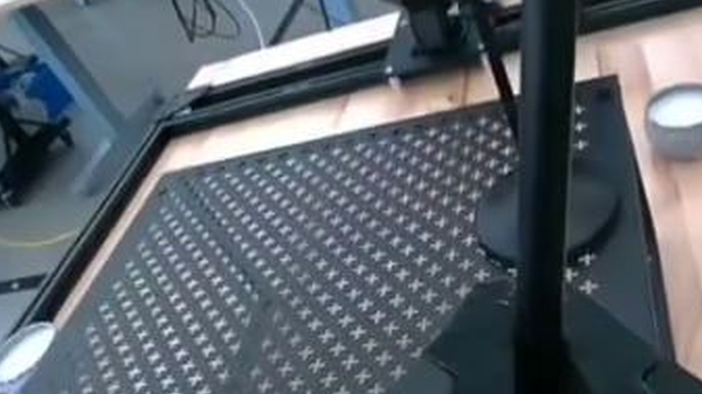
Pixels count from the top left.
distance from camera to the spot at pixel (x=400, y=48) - 30 in
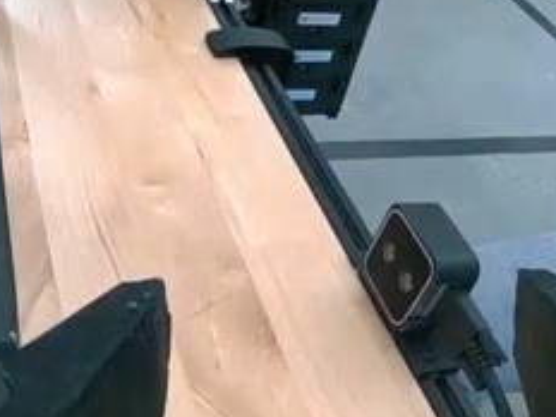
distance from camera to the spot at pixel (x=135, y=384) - 3 in
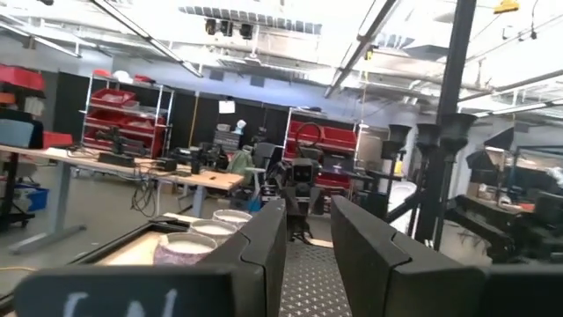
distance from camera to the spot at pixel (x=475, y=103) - 177 in
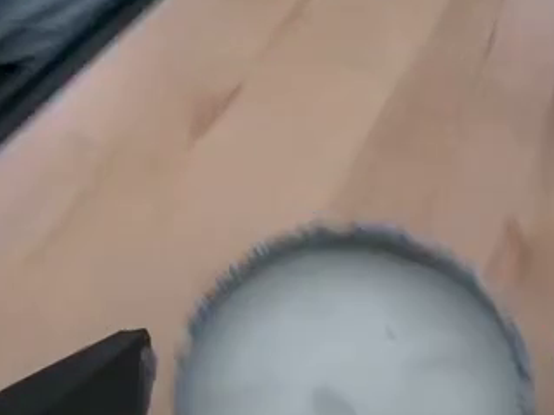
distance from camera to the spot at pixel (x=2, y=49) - 27 in
